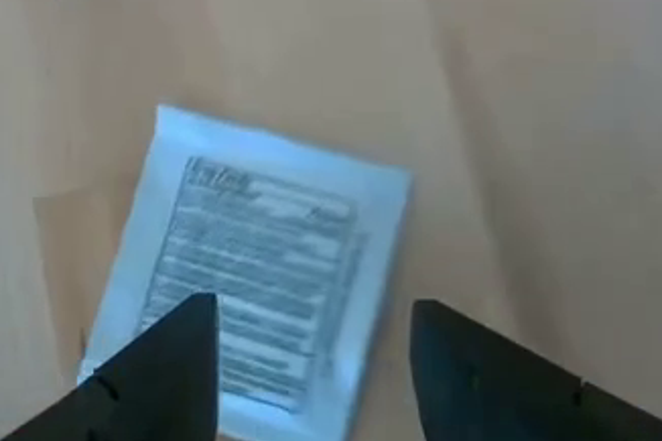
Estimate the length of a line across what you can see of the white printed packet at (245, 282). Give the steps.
Real span ~ 5.2 cm
Edges: (120, 245), (374, 321)
Span in pixels = sqrt((374 - 120)**2 + (321 - 245)**2) = 265 px
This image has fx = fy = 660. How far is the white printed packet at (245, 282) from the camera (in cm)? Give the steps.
Distance = focal length * real span / span in pixels = 660 * 5.2 / 265 = 13.0 cm
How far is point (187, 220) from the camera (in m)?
0.129
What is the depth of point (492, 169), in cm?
12.3
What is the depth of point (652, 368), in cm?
11.5
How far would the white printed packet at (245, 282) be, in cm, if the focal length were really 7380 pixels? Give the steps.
Distance = focal length * real span / span in pixels = 7380 * 5.2 / 265 = 144.8 cm
